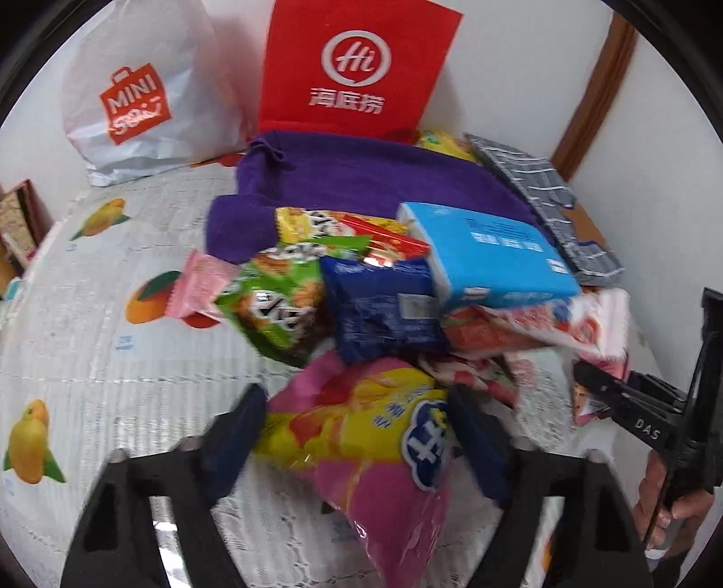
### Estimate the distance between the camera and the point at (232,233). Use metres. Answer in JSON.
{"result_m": 0.179}

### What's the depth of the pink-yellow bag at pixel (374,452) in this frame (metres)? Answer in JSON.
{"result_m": 0.076}

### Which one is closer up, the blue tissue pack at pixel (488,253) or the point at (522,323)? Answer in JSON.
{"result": "point at (522,323)"}

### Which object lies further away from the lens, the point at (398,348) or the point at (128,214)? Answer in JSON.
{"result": "point at (128,214)"}

